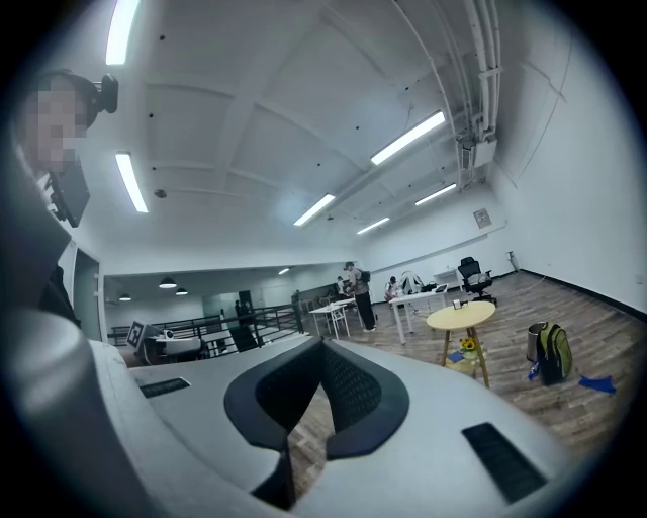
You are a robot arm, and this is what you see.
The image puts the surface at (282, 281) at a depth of 8.47 m.
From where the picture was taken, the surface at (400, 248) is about 5.69 m away.
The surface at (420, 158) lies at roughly 2.99 m from the camera.
